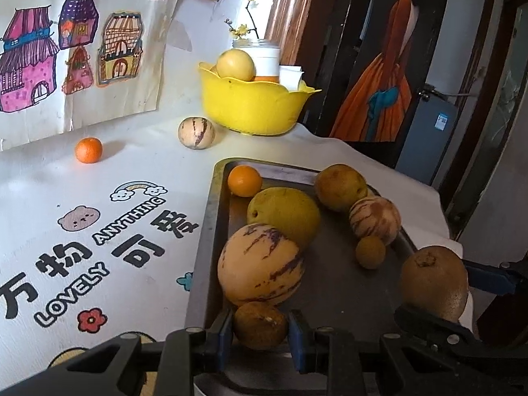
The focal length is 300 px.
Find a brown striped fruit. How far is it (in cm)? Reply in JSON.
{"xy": [260, 264], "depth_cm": 16.7}
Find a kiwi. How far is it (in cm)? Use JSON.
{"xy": [434, 275], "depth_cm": 15.9}
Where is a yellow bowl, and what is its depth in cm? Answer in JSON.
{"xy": [251, 107], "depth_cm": 42.3}
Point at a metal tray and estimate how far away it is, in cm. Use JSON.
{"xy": [343, 295], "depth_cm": 22.2}
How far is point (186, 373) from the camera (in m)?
0.07
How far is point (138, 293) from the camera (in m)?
0.18
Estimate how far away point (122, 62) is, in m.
0.31
